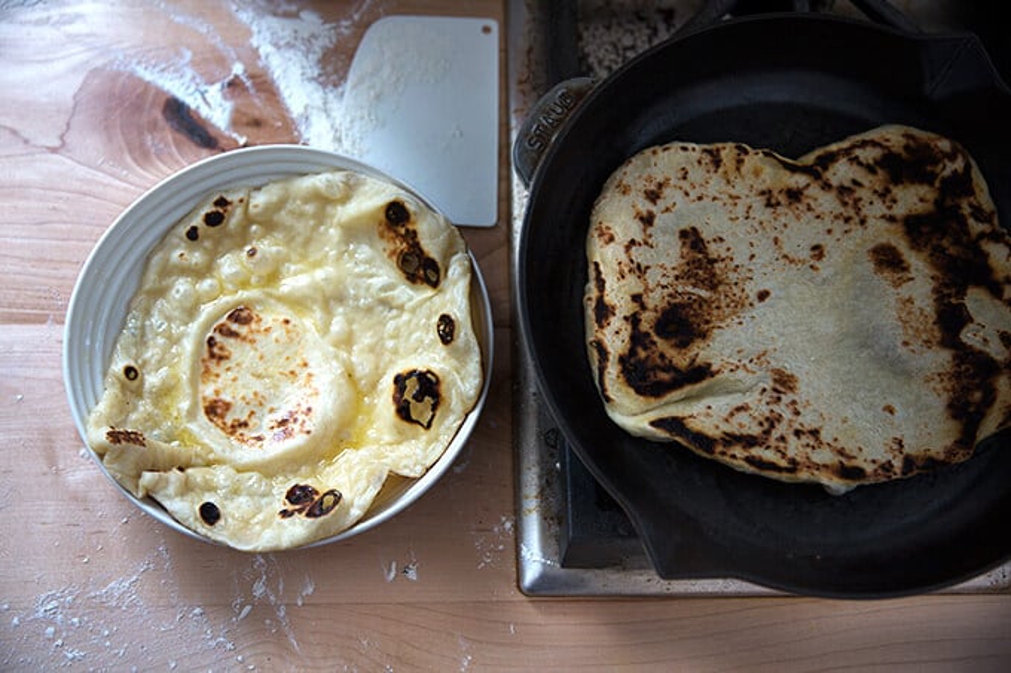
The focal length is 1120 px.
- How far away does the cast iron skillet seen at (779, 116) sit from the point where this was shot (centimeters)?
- 59.3 centimeters.
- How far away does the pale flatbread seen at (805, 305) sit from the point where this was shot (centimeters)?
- 55.3 centimeters.
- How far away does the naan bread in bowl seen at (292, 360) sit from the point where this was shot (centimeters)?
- 60.3 centimeters.
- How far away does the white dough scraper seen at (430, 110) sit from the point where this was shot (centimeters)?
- 70.6 centimeters.
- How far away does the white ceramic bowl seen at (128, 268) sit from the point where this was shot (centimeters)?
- 60.8 centimeters.
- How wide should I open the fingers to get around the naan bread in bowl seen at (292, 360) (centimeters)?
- 22.1 centimeters.
